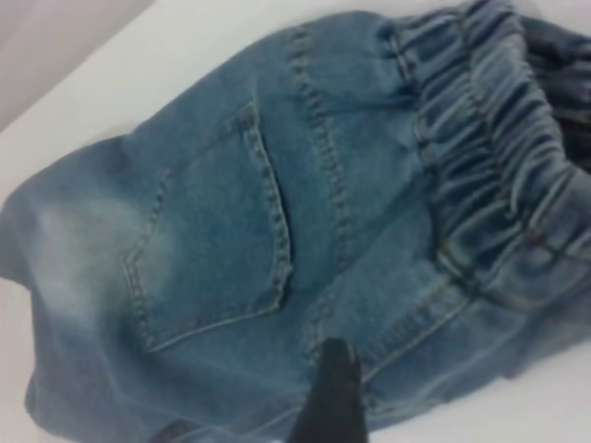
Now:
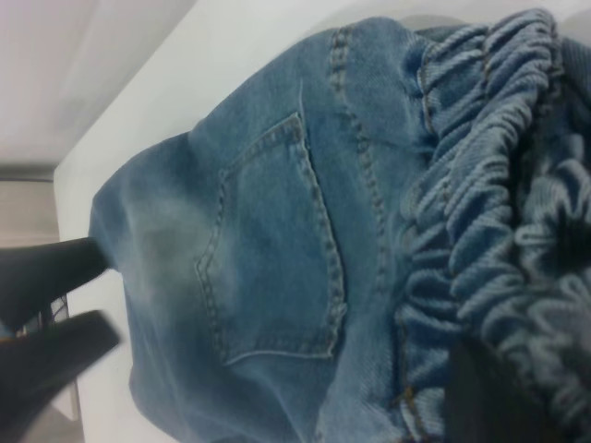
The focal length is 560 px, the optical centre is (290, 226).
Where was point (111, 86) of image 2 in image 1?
[27, 97]
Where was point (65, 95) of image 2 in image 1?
out of view
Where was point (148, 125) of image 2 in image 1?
[74, 130]
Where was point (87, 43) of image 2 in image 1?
[13, 49]
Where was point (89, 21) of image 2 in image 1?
[21, 27]
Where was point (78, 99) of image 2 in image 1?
out of view
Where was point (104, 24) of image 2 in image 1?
[36, 32]
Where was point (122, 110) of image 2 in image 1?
[43, 117]
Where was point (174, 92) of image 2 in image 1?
[108, 98]
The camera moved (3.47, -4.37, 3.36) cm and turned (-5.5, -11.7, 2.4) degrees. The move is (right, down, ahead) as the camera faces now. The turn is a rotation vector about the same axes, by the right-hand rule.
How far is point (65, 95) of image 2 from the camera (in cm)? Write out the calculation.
Same point in image 1: out of view, so can't triangulate
Depth by eye: about 69.7 cm
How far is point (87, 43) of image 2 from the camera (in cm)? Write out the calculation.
Same point in image 1: (13, 49)
Lens distortion: small
With the camera's turn undone = (13, 49) rotated by (5.5, 11.7, -2.4) degrees = (130, 13)
Parallax in x = 130 - 87 = 43 px
Pixels from centre = 130 - 290 = -160 px
Depth = (focal length * move right - pixels from centre * move ahead) / parallax = (560 * 3.47 - (-160) * 3.36) / 43 = (1943.2 - (-537.6)) / 43 = 2480.8 / 43 = 57.7 cm
